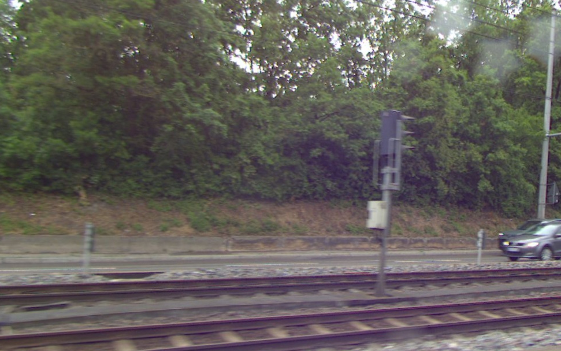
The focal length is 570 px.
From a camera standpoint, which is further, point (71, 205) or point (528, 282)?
point (71, 205)

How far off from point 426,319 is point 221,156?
53.2 ft

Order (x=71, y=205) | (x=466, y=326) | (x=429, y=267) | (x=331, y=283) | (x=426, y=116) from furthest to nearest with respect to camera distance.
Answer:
1. (x=426, y=116)
2. (x=71, y=205)
3. (x=429, y=267)
4. (x=331, y=283)
5. (x=466, y=326)

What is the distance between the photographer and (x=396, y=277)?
38.7 ft

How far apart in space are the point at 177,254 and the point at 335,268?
24.8ft

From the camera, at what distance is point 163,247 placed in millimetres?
21008

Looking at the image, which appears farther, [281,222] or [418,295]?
[281,222]

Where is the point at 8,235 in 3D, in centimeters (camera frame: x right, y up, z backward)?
(-855, -187, -1948)

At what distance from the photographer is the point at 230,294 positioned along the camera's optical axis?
10118 mm

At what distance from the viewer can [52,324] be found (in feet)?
25.9

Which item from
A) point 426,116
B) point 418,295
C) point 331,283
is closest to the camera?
point 418,295

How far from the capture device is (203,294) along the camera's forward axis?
10163 millimetres

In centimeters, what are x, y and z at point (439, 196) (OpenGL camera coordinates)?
(795, -100, -2761)

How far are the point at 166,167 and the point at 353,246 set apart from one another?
8066mm

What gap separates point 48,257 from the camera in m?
18.4

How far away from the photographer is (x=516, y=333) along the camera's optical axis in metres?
6.72

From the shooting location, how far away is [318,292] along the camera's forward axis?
10.5 meters

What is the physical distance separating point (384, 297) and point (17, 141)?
1571cm

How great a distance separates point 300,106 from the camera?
81.8ft

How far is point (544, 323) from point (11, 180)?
19.1 m

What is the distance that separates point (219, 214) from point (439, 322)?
16.0 meters

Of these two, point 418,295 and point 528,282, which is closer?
point 418,295

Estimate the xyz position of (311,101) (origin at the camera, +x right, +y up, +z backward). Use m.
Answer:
(1.31, 2.89, -23.66)
